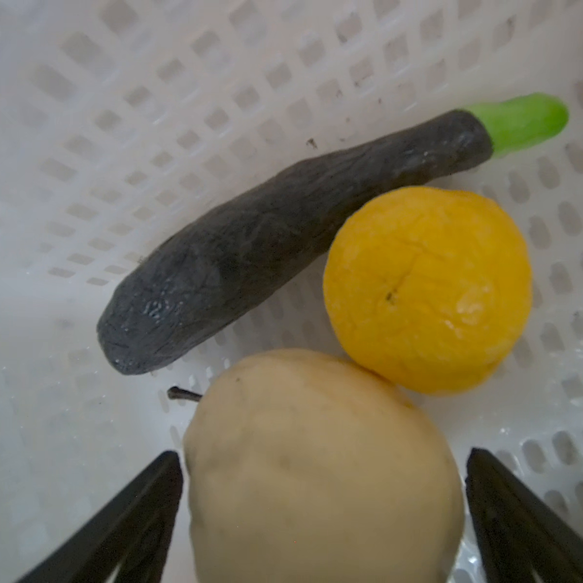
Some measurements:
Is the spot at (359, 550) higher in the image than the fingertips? no
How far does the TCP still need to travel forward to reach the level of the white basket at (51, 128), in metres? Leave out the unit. 0.027
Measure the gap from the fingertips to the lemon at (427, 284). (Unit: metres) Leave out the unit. 0.060
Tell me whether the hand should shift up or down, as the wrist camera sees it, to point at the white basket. up
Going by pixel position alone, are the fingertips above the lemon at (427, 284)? no
